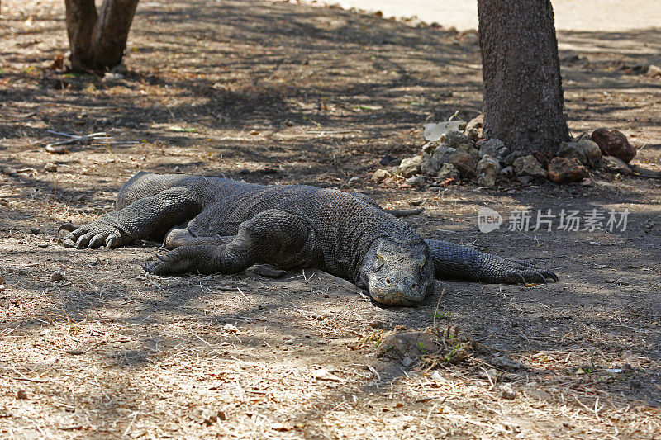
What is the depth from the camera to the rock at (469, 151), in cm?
1357.8
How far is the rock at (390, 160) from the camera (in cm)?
1457.0
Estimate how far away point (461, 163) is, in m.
13.328
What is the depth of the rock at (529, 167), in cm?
1300.8
